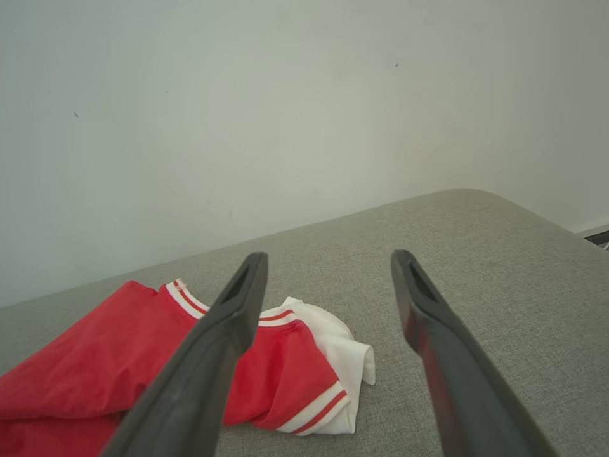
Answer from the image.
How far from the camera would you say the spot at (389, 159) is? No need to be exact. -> 60 cm
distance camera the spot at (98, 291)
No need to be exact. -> 46 cm
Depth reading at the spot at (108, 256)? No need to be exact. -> 65 cm
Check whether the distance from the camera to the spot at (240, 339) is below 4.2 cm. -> no
